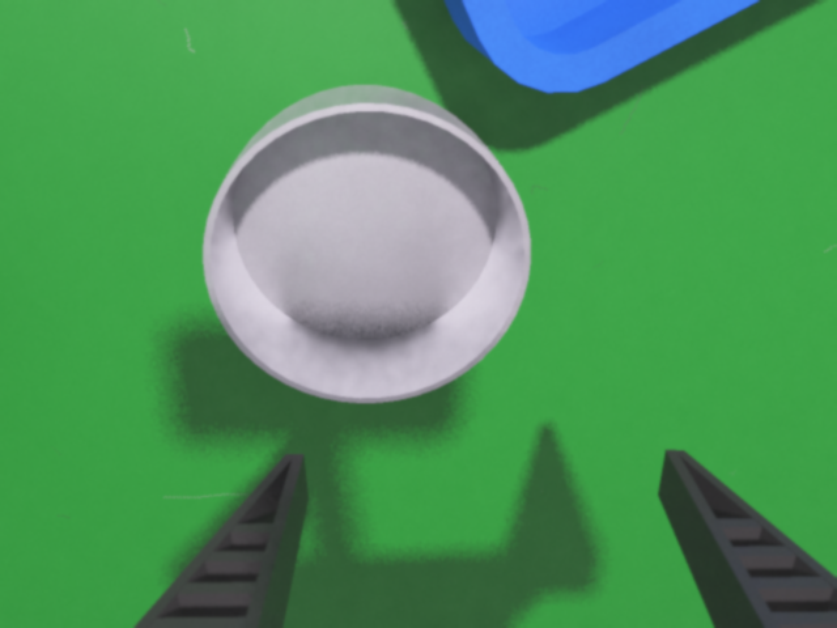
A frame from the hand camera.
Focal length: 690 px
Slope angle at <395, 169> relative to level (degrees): 0°
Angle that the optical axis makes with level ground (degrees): 61°
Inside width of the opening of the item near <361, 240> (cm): 7 cm
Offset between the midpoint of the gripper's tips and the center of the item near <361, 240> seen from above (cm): 3 cm
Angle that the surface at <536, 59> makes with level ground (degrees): 0°
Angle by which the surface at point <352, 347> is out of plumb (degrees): 6°
